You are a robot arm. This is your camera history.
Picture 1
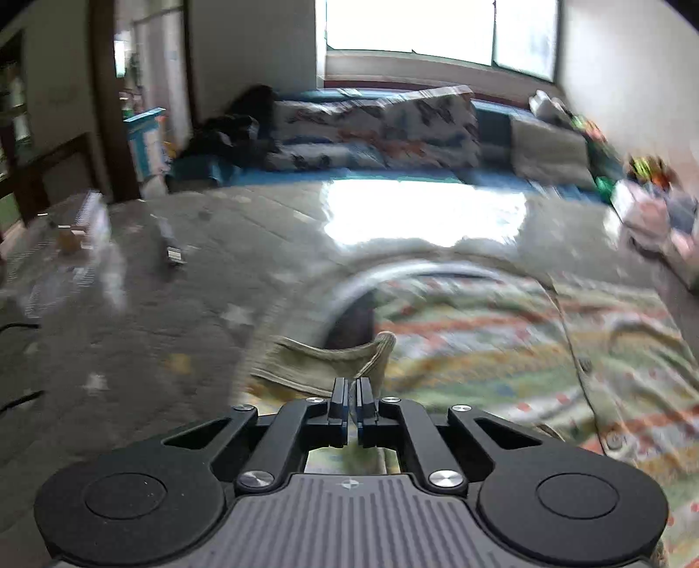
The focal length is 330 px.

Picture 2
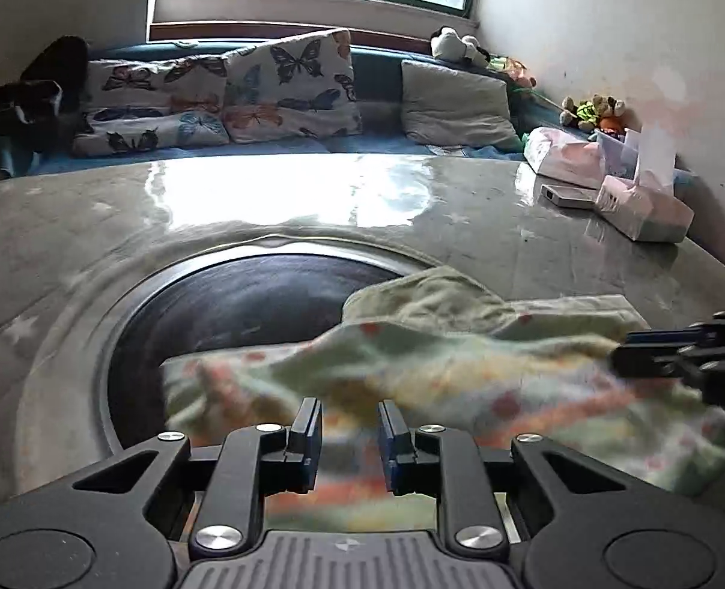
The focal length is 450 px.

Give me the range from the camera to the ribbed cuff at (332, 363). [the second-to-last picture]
Around 21.1 cm
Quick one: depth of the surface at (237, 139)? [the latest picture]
Around 160.6 cm
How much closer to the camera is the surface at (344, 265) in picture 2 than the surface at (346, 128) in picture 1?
121.0 cm
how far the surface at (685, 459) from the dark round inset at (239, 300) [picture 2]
Around 29.3 cm
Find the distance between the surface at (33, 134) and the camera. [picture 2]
Around 102.3 cm
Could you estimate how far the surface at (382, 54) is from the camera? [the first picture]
Around 190.8 cm
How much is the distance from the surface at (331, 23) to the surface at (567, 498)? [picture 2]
Around 280.5 cm
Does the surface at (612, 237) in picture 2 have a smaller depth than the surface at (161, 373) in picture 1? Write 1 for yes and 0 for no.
0
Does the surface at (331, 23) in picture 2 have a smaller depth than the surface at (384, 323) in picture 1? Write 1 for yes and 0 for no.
0
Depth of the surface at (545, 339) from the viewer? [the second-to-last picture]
Around 22.5 cm
